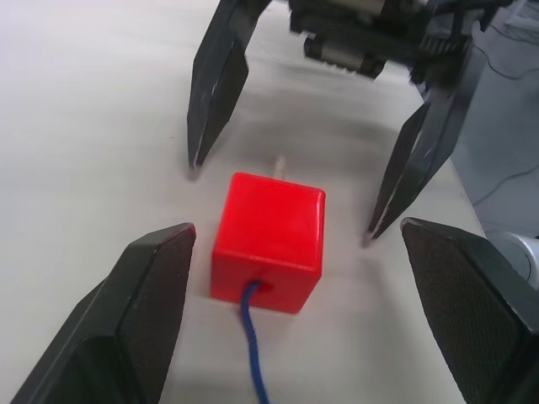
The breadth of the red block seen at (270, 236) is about 0.029 meters.
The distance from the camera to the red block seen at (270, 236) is 0.091 meters.
